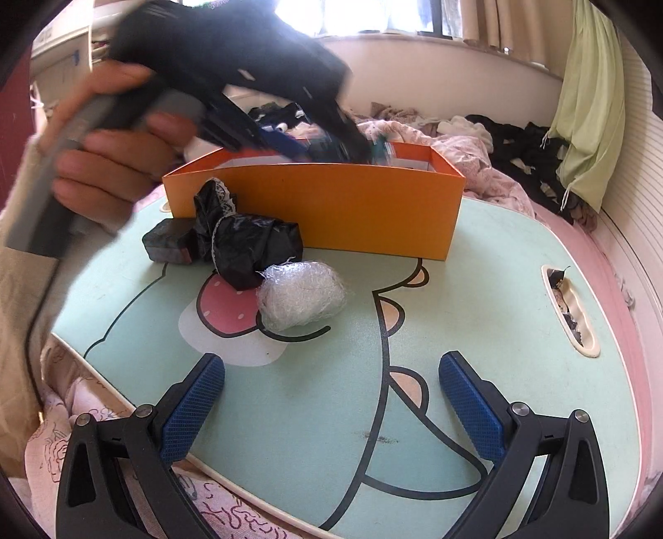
The image puts the box @ (332, 207) at a depth of sixteen centimetres.
Looking through the camera, the mint cartoon-print table @ (477, 311) is about fourteen centimetres away.
The distance between the lens and the spot at (539, 248) is twenty centimetres.
The z-distance from the camera to the dark block @ (168, 245) is seventeen centimetres.
Comparing the spot at (443, 235) with the spot at (240, 367), the nearer to the camera is the spot at (240, 367).
In camera coordinates, the spot at (295, 197) has a depth of sixteen centimetres.
